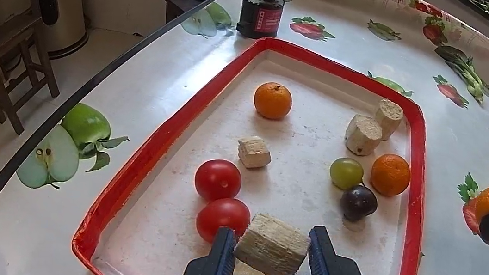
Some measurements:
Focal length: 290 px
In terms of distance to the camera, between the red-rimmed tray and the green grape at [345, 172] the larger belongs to the green grape.
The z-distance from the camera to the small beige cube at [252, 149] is 21.2 centimetres.
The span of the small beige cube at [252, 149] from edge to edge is 2.4 centimetres.
